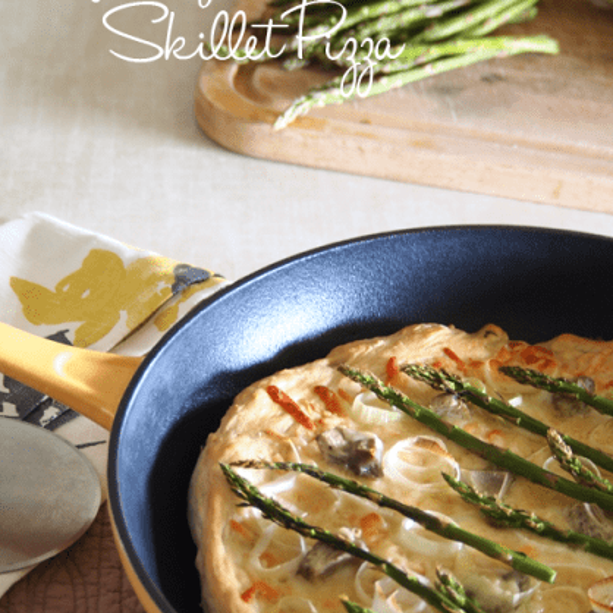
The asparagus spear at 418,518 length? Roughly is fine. About 5 inches.
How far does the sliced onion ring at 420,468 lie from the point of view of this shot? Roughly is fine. It's about 20 inches away.
